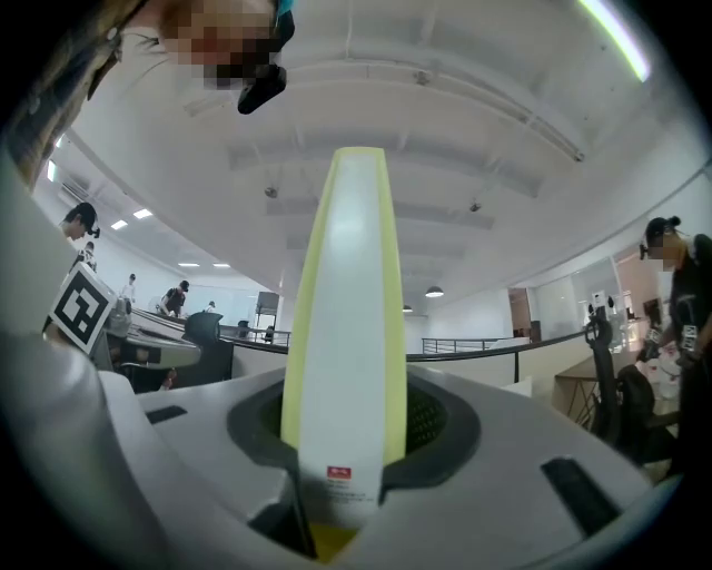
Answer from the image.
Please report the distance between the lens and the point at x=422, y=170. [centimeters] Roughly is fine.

About 232 cm from the camera.

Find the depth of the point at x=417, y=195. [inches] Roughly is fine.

116 in or so.

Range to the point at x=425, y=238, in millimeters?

About 4178 mm from the camera.

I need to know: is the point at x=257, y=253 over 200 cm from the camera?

yep

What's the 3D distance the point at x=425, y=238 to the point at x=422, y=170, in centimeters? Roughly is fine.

About 211 cm, straight-line.

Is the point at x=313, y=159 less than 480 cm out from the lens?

yep

